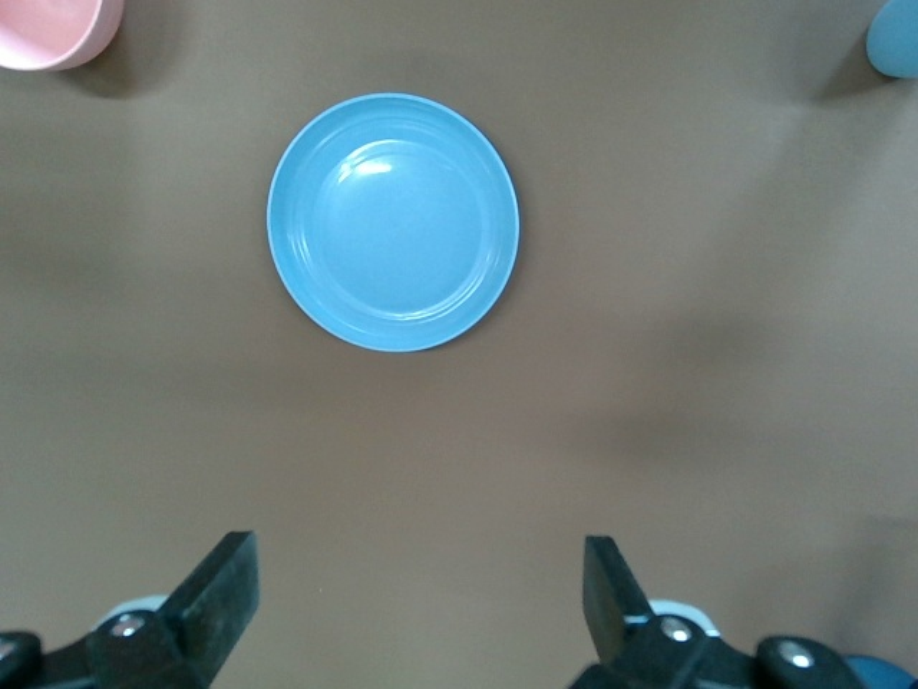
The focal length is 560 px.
400 mm of clearance, enough for the blue plate located at (393, 214)? (yes/no)

Yes

Depth to the pink bowl located at (46, 35), please. Answer in mm.

About 427 mm

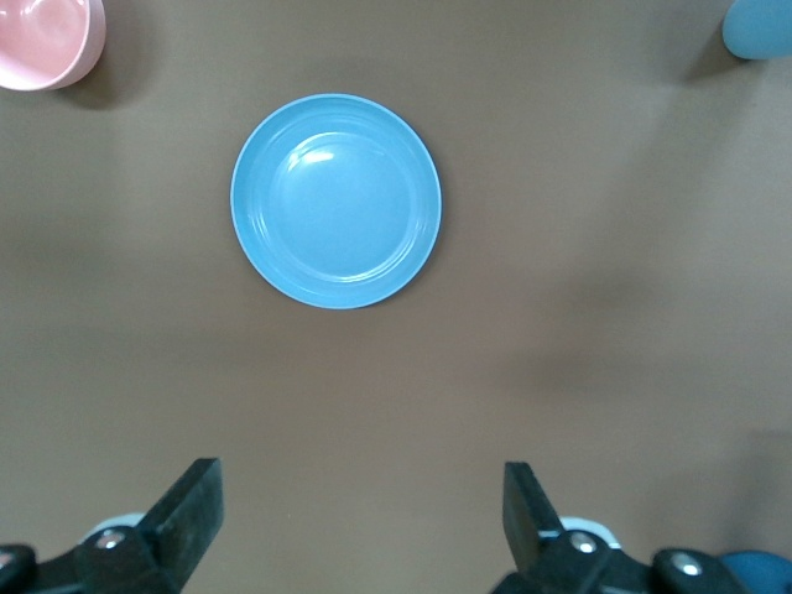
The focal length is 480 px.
Depth to the pink bowl located at (51, 37), please. Answer in mm.

About 443 mm

